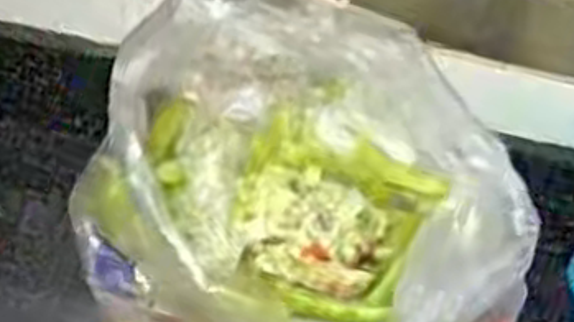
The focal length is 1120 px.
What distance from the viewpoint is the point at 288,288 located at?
516mm

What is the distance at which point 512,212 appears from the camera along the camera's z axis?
0.50m

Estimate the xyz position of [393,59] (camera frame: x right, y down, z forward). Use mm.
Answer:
(54, -52, 578)

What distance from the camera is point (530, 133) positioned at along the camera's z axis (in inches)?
26.11

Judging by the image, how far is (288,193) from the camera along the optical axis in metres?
0.53

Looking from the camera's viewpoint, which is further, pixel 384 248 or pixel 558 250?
pixel 558 250

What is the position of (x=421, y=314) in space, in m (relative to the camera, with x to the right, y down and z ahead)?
(0.058, 0.067, 0.491)

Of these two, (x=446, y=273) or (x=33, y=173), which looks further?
(x=33, y=173)

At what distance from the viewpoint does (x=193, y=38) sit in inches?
23.82

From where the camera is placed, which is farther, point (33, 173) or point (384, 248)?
point (33, 173)

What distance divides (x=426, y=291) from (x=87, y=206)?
0.542 ft

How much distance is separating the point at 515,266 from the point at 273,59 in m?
0.19

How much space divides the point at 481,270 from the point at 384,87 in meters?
0.12

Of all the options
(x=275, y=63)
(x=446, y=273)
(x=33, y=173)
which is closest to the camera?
(x=446, y=273)

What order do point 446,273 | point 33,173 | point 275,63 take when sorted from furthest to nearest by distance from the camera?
point 33,173, point 275,63, point 446,273

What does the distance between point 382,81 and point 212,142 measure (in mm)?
98

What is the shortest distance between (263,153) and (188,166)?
3.8cm

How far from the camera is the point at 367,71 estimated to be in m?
0.58

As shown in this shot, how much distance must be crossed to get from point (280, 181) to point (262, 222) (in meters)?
0.02

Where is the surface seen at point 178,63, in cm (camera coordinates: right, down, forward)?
(-5.9, -5.3, 60.6)

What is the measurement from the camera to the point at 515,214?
50.1 centimetres

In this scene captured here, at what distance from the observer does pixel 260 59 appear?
61.7 centimetres

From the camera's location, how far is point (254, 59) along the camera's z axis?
617mm
